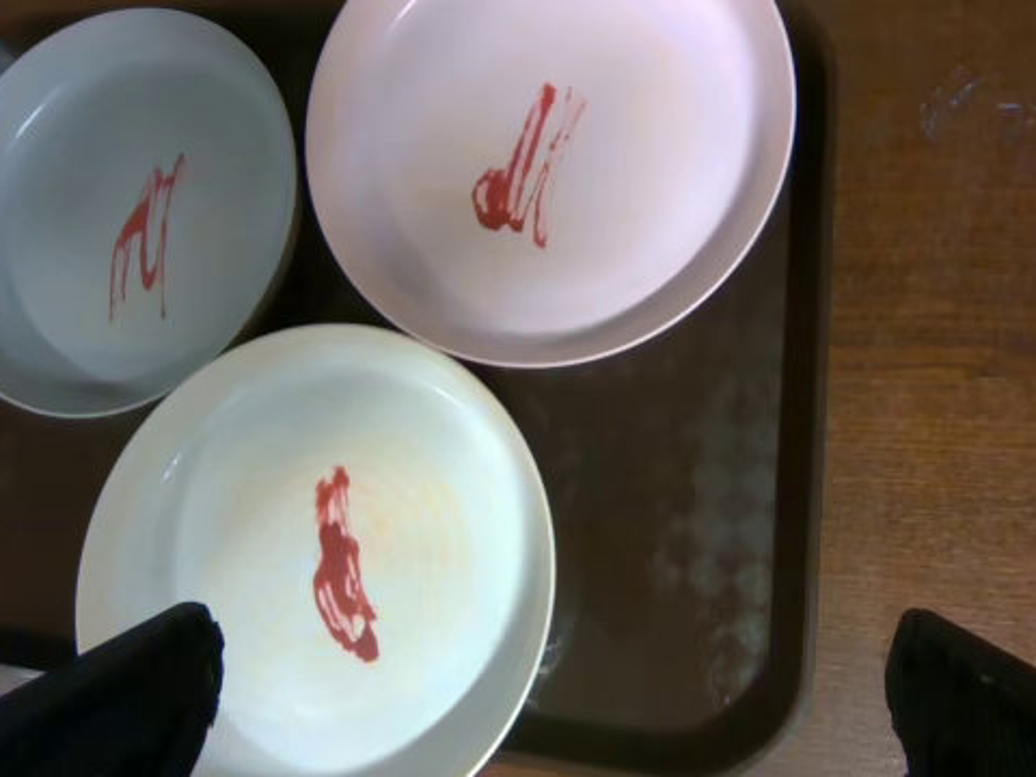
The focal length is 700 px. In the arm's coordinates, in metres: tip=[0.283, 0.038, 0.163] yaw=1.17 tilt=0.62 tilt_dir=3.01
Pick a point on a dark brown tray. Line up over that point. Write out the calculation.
Dark brown tray: pixel (674, 430)
Going straight down, the gripper lands at: (636, 557)
Gap right in the image ≈ 0.014 m
Gap up in the image ≈ 0.046 m
Image right, in the arm's axes = (cos(yaw), sin(yaw)) = (cos(1.17), sin(1.17)) = (0.390, 0.921)
Image up, in the arm's axes = (-sin(yaw), cos(yaw)) = (-0.921, 0.390)
Move = gap right × image right + gap up × image up = 0.014 × (0.390, 0.921) + 0.046 × (-0.921, 0.390) = (-0.037, 0.031) m
New position = tip + move = (0.283, 0.038) + (-0.037, 0.031) = (0.246, 0.069) m
Length of the move = √((-0.037)² + 0.031²) = 0.048 m
Lined up before the move (within 0.02 m)? 0.048 ≥ 0.02, so no
